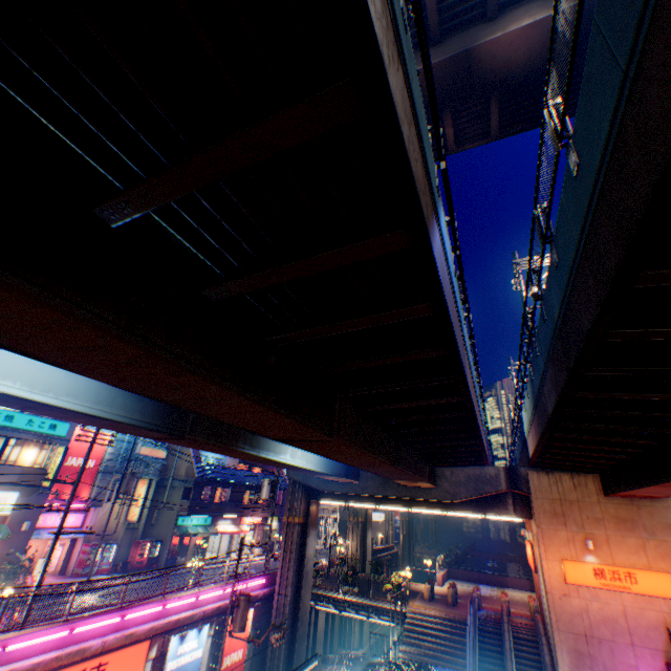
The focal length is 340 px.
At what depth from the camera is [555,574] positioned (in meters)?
17.9

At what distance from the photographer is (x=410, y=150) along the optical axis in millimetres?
3422

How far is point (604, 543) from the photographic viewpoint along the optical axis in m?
17.6

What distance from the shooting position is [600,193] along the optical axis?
4605 millimetres

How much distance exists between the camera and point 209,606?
776 inches

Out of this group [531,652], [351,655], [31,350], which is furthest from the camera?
[531,652]

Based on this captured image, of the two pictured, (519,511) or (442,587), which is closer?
(519,511)

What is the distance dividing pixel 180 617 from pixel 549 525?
20.7 m

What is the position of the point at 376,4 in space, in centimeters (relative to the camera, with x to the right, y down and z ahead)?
(32, -253, 257)

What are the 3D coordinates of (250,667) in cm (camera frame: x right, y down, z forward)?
(-568, 2205, 2230)

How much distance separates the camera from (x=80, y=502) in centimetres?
2595

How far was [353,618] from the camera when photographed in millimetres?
32906

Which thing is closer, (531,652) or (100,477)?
(531,652)

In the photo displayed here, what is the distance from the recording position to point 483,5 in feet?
44.3

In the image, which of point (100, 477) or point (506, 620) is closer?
point (506, 620)

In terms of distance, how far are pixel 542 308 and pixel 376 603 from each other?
25.4m

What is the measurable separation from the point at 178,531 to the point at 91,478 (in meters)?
9.11

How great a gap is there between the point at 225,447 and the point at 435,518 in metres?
78.2

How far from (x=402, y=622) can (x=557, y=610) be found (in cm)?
1237

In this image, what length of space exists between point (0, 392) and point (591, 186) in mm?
11528

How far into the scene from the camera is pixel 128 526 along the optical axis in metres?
28.4

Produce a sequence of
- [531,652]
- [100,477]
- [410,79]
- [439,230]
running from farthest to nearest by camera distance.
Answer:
[100,477] → [531,652] → [439,230] → [410,79]

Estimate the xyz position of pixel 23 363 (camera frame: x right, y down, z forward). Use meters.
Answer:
(-6.92, 0.62, 7.45)
